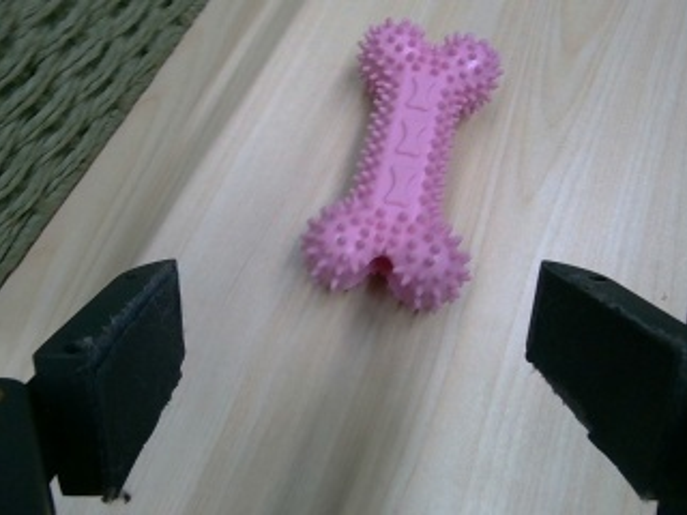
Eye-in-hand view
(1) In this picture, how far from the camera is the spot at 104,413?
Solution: Roughly 6.4 centimetres from the viewpoint.
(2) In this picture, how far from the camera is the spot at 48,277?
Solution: Roughly 17.5 centimetres from the viewpoint.
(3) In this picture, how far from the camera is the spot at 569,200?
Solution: Roughly 19.8 centimetres from the viewpoint.
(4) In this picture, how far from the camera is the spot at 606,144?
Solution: Roughly 20.8 centimetres from the viewpoint.
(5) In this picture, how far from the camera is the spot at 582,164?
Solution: Roughly 20.4 centimetres from the viewpoint.
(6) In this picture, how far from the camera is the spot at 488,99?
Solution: Roughly 19.6 centimetres from the viewpoint.
